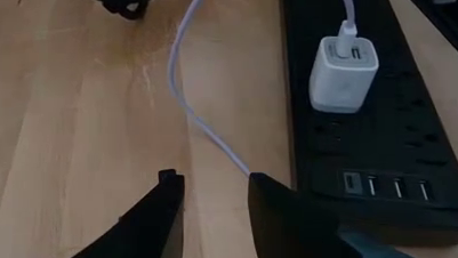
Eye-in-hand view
left/right + up/down from the tool axis to the white cube adapter at [342, 75]
(Unit: inches)
=> Shift it 3.7 inches right and 0.2 inches up.
Check whether the black power strip at [377, 111] lies right of the TCP.
=> yep
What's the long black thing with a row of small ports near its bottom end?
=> A power strip with USB ports
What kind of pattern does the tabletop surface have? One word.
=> Woodgrain
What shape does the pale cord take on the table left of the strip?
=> It runs in a loose, gentle S-like curve.
Where along the depth axis is the white cube adapter at [342, 75], counting from the camera? (Unit: inches)
=> 9.2 inches.
